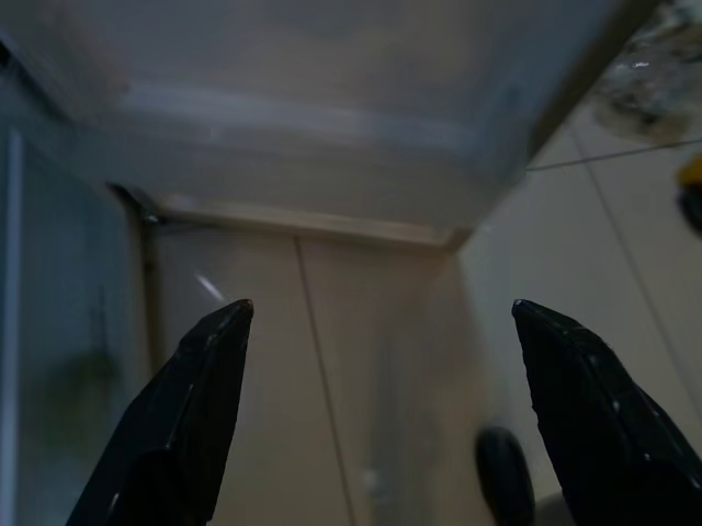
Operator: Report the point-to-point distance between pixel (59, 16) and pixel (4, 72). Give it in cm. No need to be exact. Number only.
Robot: 6
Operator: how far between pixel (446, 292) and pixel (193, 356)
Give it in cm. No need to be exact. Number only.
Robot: 72
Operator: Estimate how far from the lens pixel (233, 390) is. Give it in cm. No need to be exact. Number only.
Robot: 9
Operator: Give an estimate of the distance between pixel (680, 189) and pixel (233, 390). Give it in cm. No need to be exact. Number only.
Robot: 102
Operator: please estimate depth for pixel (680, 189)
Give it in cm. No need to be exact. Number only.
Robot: 85
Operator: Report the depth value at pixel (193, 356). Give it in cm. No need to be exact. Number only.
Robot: 8
